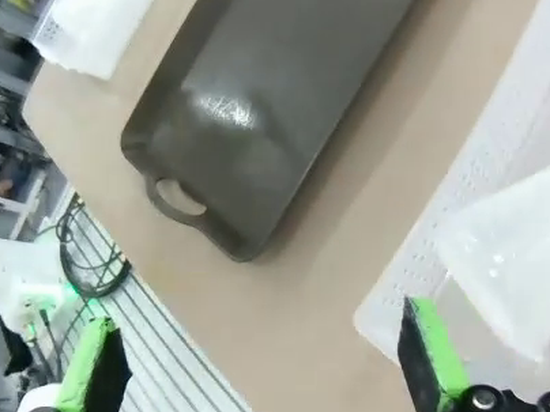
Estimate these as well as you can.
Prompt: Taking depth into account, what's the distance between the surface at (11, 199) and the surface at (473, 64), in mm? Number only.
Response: 2973

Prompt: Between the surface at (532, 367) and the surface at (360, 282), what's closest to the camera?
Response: surface at (532, 367)

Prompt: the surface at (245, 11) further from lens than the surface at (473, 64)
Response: yes

